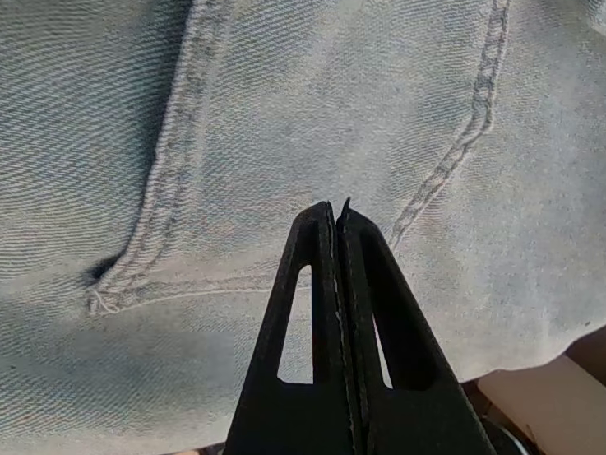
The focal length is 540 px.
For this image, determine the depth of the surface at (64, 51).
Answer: 10.7 cm.
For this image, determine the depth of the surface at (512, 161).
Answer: 21.9 cm.
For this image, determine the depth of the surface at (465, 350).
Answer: 27.1 cm.
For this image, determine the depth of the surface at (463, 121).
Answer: 19.7 cm.
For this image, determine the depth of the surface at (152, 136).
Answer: 12.5 cm.
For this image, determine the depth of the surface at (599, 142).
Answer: 22.8 cm.
